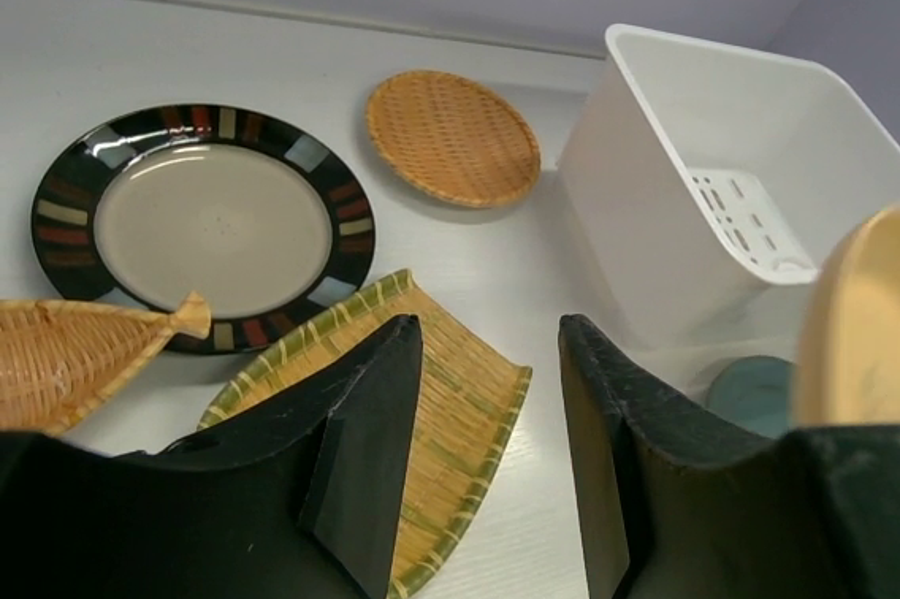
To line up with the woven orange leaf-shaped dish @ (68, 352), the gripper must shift left.
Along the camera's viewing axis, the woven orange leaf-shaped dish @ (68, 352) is 14 inches out.
